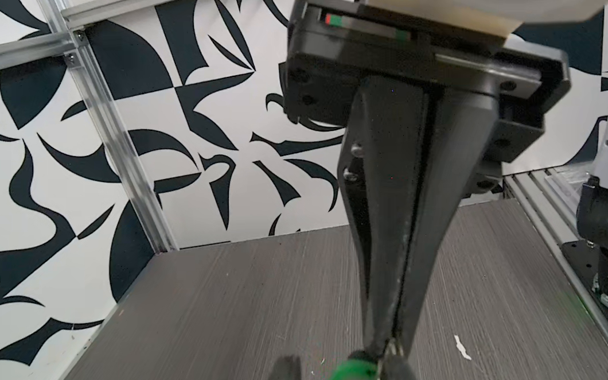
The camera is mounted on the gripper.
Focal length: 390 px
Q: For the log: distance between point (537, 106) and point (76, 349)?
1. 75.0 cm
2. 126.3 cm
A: 1
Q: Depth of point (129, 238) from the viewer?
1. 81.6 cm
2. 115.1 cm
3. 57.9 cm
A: 1
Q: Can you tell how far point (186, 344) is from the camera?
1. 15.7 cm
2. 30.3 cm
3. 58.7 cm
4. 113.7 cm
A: 3
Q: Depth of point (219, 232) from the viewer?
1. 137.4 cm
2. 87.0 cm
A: 2
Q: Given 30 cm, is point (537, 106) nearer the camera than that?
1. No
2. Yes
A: 2
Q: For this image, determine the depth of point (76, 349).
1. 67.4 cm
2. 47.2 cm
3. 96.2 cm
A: 1
